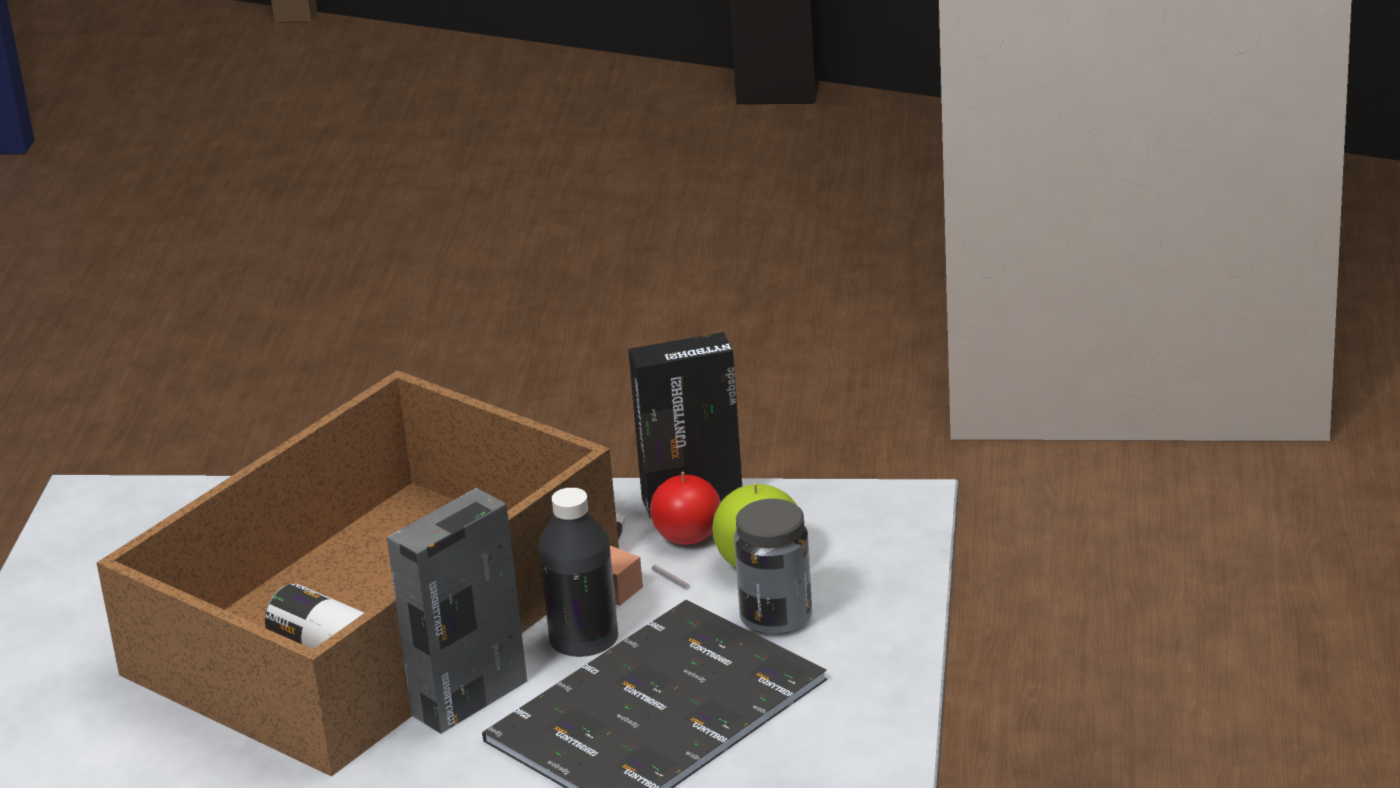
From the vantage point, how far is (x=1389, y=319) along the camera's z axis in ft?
15.05

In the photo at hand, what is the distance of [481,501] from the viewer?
252.9 centimetres

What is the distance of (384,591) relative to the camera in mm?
2747

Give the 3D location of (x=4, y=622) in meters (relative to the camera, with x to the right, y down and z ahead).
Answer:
(-0.630, 0.207, 2.749)

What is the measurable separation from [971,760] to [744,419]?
0.88 meters

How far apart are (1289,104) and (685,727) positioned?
72.05 inches

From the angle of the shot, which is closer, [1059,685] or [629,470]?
[1059,685]

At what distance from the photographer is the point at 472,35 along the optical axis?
18.734ft

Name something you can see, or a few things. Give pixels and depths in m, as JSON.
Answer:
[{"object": "box", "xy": [686, 413], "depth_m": 2.778}]

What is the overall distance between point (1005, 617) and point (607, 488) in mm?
1372

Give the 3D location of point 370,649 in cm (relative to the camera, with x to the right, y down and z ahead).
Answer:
(-27.3, 21.2, 251.7)

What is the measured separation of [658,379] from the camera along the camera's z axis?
9.033 ft

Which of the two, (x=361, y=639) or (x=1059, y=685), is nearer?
(x=361, y=639)

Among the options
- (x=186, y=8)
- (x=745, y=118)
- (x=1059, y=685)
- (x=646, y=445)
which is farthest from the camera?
(x=186, y=8)

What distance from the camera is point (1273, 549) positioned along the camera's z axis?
160.84 inches

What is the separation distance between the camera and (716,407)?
2782 millimetres

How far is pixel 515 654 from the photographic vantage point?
2.60 m

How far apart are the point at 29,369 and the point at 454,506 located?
236.1 cm
